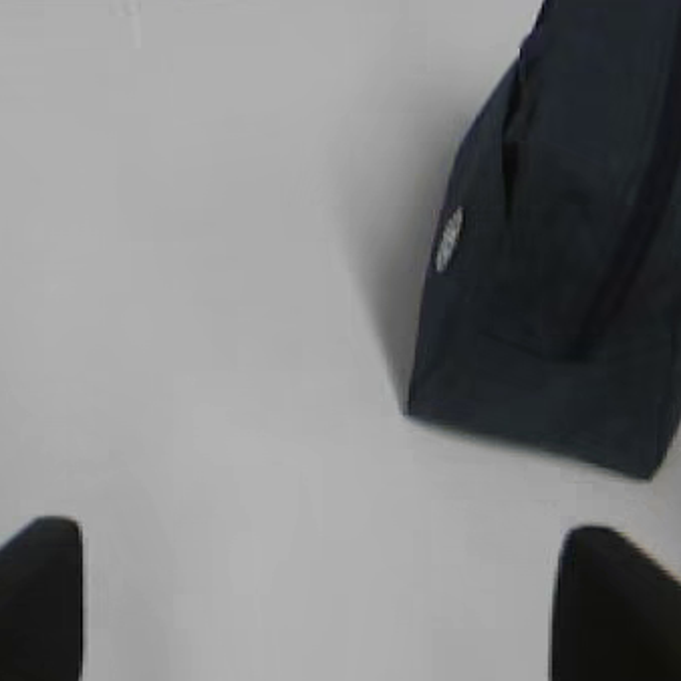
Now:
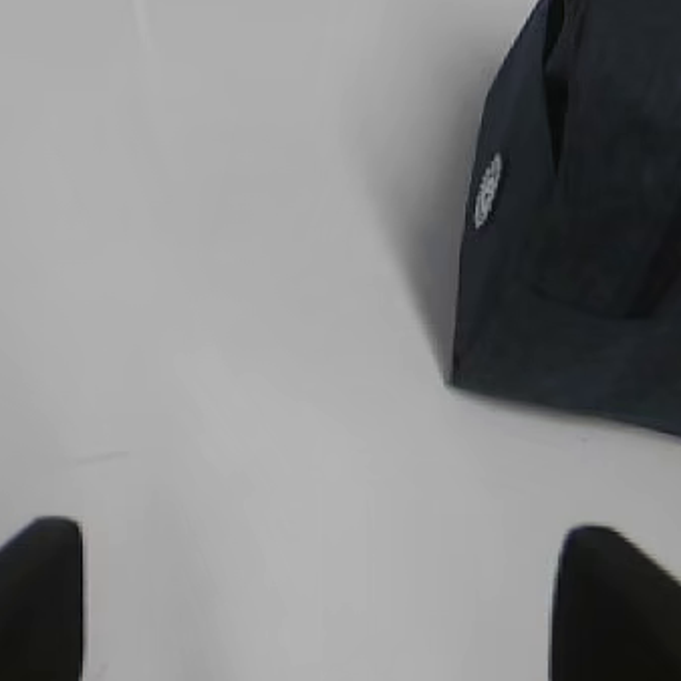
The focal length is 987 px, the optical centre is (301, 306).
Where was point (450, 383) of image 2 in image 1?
[406, 412]
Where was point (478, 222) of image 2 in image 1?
[439, 267]
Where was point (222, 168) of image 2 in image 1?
[208, 204]
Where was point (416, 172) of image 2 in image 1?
[386, 218]
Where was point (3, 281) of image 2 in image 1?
[0, 298]
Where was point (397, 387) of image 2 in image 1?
[360, 414]
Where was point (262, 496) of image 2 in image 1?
[232, 507]
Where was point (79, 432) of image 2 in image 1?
[66, 440]
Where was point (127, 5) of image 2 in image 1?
[126, 46]
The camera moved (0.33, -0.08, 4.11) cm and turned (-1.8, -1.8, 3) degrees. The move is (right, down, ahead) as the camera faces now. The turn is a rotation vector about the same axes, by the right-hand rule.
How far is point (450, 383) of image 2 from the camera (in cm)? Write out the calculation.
Same point in image 1: (406, 412)
Lens distortion: small
Without the rotation = (406, 412) rotated by (1.8, 1.8, -3) degrees = (442, 375)
Parallax in x = 442 - 450 = -8 px, too small to triangulate
Depth by eye ~ 43.0 cm
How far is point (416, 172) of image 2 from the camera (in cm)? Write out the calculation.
Same point in image 1: (386, 218)
Lens distortion: small
Without the rotation = (386, 218) rotated by (1.8, 1.8, -3) degrees = (412, 181)
Parallax in y = 181 - 172 = 9 px, too small to triangulate
Depth by eye ~ 52.8 cm
